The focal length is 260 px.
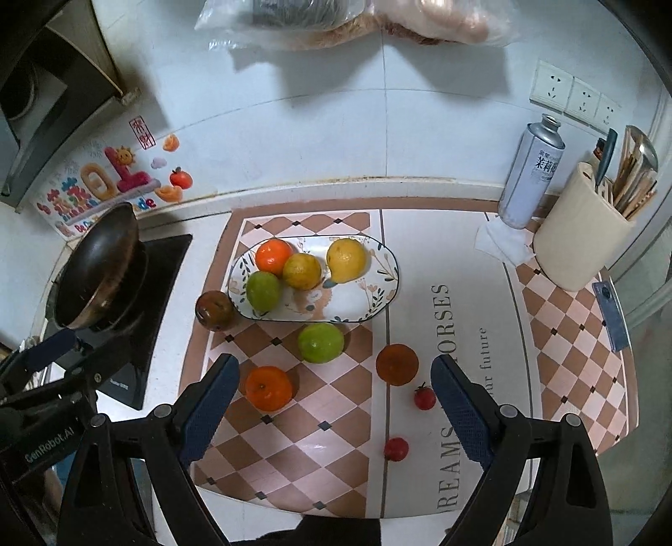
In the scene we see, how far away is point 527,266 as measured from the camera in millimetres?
391

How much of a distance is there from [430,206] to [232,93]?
43.1 cm

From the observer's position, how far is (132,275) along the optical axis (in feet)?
1.29

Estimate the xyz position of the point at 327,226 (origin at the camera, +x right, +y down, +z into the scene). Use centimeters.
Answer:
(-1.4, -11.3, 49.1)

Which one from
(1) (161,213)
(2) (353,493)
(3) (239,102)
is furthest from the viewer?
(1) (161,213)

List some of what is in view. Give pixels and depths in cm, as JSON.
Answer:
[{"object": "spray can", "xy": [529, 172], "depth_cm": 32.7}]

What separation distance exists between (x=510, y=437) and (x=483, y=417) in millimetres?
13

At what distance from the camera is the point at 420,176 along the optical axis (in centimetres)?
47.3

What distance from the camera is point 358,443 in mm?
296

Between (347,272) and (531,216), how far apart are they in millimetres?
404

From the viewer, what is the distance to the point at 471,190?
46.9cm

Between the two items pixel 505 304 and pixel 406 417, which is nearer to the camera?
pixel 406 417

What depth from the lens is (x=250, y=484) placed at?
0.901 ft

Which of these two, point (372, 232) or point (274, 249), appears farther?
point (372, 232)

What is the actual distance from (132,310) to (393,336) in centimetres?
50.8

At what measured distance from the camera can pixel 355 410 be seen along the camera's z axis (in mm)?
321

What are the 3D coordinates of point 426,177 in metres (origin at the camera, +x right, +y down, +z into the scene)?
(0.187, -0.218, 0.472)

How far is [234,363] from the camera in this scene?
10.3 centimetres
